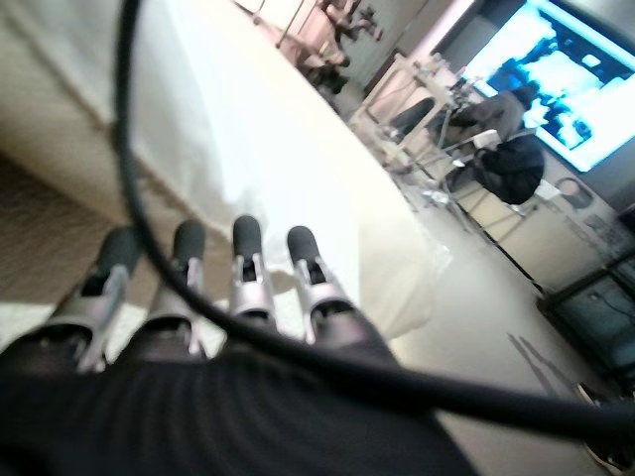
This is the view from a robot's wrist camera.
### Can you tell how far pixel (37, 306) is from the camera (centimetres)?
Around 18.0cm.

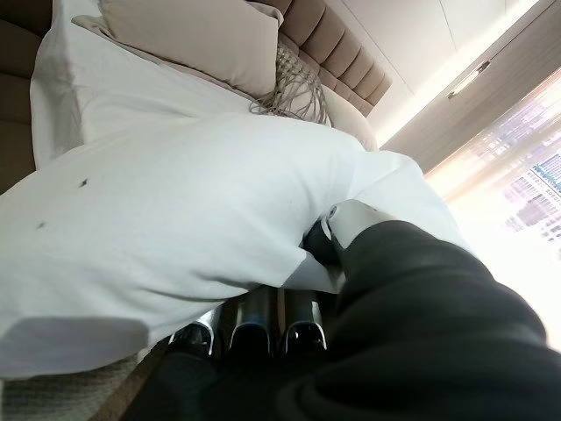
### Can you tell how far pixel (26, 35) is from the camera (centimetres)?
Around 67.1cm.

